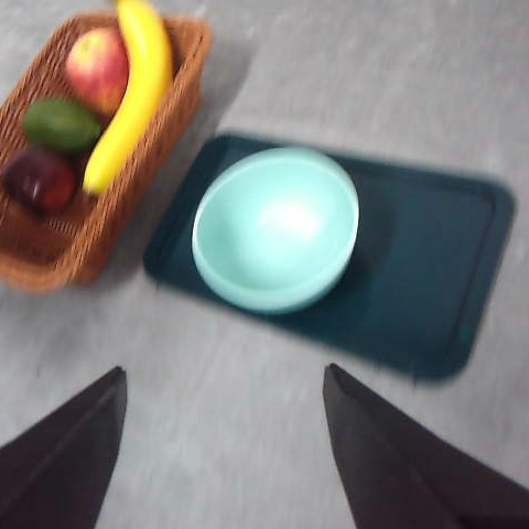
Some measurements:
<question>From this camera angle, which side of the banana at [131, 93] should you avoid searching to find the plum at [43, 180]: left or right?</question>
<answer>Right.</answer>
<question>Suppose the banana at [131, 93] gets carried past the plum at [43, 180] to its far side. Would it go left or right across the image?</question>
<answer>Left.</answer>
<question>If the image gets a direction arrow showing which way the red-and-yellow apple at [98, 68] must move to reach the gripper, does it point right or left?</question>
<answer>Right.</answer>
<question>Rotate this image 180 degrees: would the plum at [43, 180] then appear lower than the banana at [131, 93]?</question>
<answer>No.</answer>
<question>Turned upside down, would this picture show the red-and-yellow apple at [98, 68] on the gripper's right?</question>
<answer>Yes.</answer>
